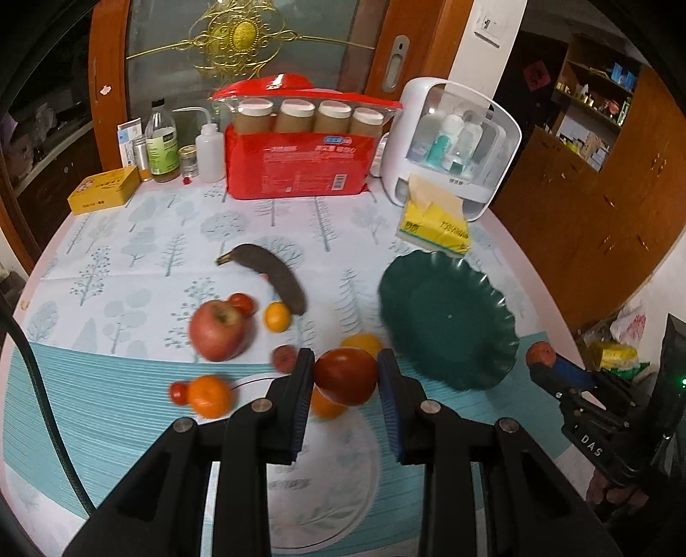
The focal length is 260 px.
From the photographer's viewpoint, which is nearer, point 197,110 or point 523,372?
point 523,372

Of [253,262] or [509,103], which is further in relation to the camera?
[509,103]

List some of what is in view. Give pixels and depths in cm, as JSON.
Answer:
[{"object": "green scalloped plate", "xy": [450, 317], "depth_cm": 36.8}, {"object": "dark red tomato", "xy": [345, 376], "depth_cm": 10.9}]

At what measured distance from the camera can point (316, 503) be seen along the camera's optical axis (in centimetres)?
19.7

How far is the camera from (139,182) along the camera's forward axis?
1.467 feet

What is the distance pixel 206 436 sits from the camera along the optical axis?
0.209 feet

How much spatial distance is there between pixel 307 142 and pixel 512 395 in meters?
0.513

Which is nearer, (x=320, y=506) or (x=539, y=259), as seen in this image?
(x=320, y=506)

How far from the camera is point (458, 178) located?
0.457 m

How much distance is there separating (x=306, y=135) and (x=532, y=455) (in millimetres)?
456

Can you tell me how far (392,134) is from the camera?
0.475 metres

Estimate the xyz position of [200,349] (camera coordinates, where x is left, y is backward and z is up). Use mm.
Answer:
(144, -238, -60)

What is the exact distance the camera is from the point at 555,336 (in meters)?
0.402

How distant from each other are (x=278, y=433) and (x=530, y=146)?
2342mm

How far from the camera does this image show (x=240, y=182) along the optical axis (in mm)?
421

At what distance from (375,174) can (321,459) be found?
1.987 ft

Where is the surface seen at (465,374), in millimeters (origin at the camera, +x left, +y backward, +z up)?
(-164, -310, -111)

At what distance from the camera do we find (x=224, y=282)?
0.338m
